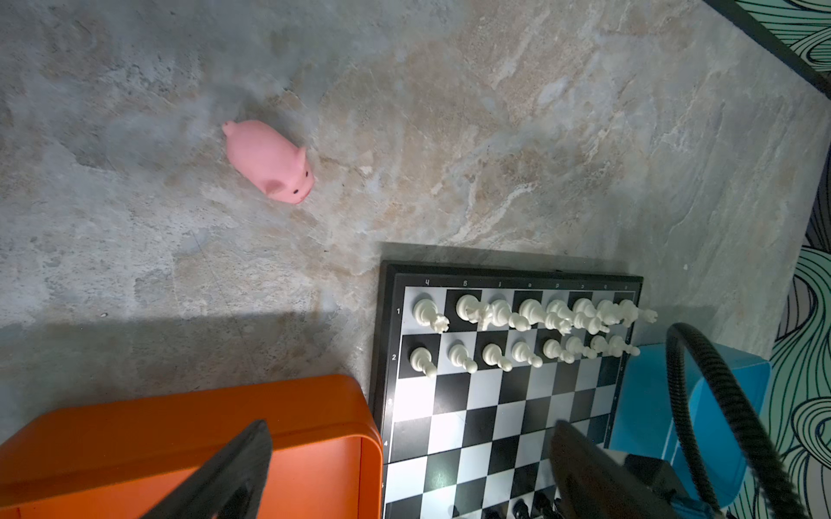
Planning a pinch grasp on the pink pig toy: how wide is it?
Approx. 1.1 in.

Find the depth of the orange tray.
Approx. 5.0 in.

